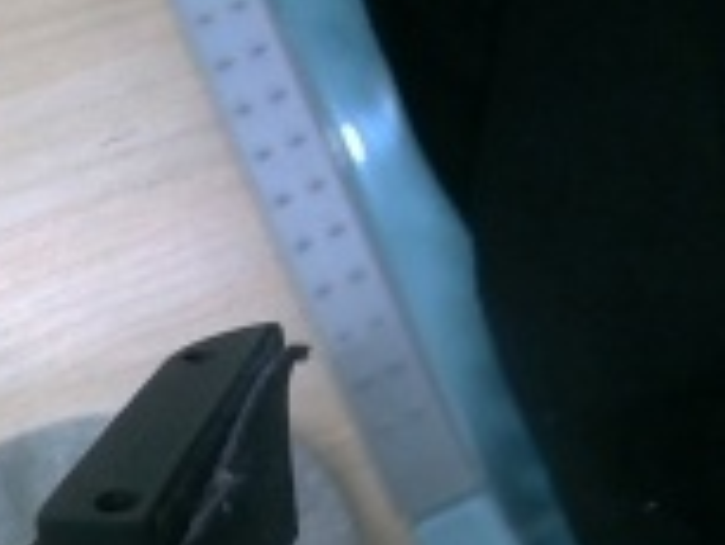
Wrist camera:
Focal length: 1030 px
So is the spot at pixel x=49, y=438 further from the camera than 12 cm, would you say? True or false?

True

The spot at pixel x=49, y=438 is how far from the black sock seen at x=637, y=191?

12.1 cm

Check whether the distance from the camera to the black sock seen at x=637, y=191 is below 14 cm. True or false?

False

I'm wondering how far the spot at pixel x=646, y=11 is from the spot at pixel x=656, y=154.

2.8 cm

I'd like the distance from the camera to the spot at pixel x=656, y=154.

20.3 cm

